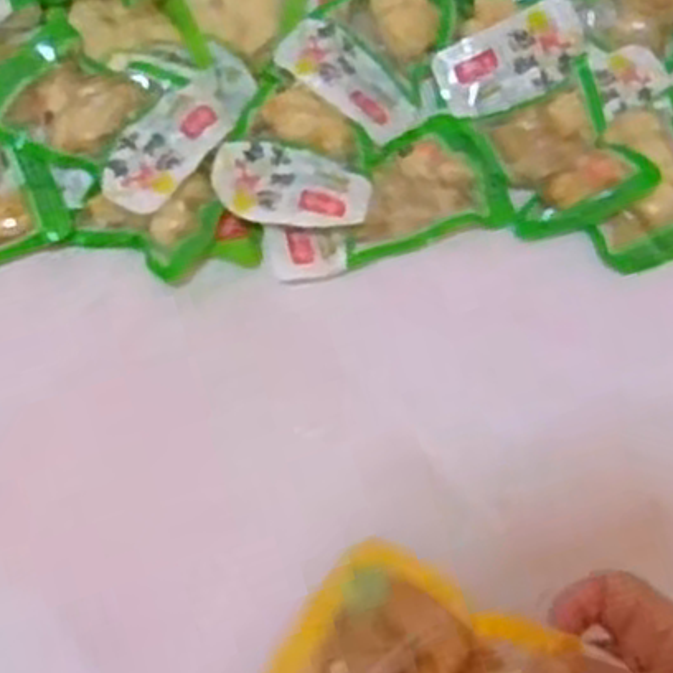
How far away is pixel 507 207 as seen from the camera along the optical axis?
2.109 ft

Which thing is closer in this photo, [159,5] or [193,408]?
[193,408]

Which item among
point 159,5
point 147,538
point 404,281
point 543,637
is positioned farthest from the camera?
point 159,5

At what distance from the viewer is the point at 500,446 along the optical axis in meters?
0.574

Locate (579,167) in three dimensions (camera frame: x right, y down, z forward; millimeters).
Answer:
(126, -87, 634)

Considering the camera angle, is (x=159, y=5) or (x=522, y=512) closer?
(x=522, y=512)

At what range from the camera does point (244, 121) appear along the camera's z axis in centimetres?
63.9

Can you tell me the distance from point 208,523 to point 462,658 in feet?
0.448

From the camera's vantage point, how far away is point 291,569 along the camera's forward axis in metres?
0.543

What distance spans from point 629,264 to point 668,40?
152 millimetres

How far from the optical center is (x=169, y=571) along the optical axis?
21.39 inches

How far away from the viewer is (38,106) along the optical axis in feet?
2.134

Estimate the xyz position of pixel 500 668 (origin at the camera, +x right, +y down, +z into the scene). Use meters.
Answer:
(0.062, 0.125, 0.467)

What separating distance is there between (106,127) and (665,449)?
319mm

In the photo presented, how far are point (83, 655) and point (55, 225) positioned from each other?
0.703 ft

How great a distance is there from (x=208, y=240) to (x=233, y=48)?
125 millimetres

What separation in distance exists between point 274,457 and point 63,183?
19.2cm

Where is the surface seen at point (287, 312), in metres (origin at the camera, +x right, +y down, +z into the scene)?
(-0.024, -0.012, 0.612)

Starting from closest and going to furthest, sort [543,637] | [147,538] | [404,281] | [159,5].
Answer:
1. [543,637]
2. [147,538]
3. [404,281]
4. [159,5]

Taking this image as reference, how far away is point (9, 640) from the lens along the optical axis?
54.6cm

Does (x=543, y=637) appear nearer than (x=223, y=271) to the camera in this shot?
Yes

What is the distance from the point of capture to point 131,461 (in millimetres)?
562

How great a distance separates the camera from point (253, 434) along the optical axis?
0.572m
